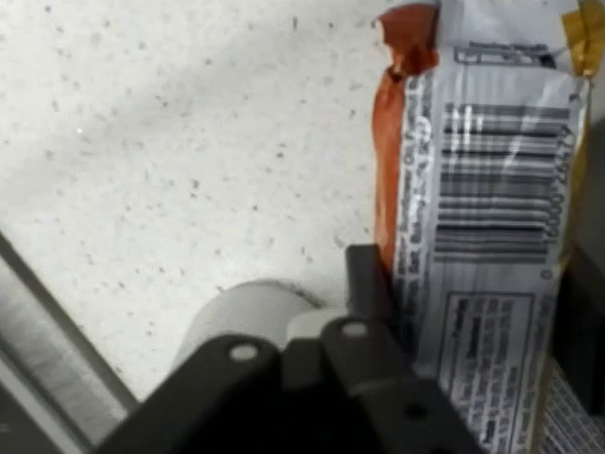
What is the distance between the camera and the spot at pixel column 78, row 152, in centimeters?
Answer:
25.4 cm.
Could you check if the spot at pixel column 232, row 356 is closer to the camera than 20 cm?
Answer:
Yep.
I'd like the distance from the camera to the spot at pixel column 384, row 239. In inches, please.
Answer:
6.1 in.
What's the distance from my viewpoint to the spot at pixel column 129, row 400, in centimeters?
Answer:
30.2 cm.
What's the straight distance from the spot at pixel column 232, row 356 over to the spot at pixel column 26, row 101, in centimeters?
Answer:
16.3 cm.
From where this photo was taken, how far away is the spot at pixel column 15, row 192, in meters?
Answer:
0.264 m.
